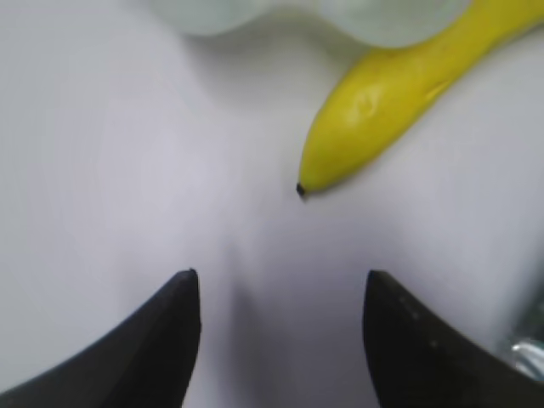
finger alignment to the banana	Right by 4.1 centimeters / up by 5.2 centimeters
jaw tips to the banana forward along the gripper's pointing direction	5.6 centimeters
